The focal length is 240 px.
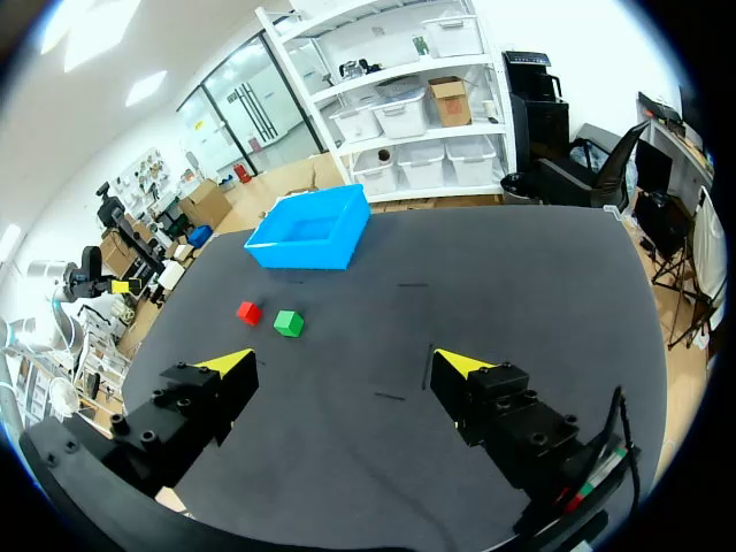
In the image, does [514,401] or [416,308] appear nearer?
[514,401]

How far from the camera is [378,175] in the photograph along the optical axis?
4.985 ft

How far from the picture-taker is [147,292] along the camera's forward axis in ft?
8.64

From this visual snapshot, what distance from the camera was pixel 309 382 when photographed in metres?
0.30

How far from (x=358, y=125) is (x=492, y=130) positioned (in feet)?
2.64

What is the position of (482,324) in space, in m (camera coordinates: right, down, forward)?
(0.155, 0.068, 0.260)

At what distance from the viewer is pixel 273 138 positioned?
3.42 metres

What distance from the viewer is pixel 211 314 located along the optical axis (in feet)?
1.58

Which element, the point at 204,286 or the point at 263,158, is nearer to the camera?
the point at 204,286

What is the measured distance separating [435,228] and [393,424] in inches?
12.50

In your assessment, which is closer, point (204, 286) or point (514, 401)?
point (514, 401)

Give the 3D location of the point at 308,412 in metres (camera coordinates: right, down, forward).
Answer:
(-0.058, 0.182, 0.266)

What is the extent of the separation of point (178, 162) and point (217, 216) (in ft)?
7.17

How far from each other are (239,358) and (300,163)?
11.849 ft

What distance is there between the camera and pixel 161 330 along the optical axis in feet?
1.77

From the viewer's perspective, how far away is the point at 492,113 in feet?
3.40

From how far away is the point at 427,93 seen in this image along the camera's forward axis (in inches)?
45.31

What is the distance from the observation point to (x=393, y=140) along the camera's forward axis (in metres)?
1.26

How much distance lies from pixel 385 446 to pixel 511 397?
20.8cm

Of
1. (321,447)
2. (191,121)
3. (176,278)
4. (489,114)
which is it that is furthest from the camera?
(191,121)

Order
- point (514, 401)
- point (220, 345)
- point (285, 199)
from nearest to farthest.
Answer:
point (514, 401), point (220, 345), point (285, 199)

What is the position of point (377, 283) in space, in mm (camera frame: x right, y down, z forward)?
(36, 22, 370)

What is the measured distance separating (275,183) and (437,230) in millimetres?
3141
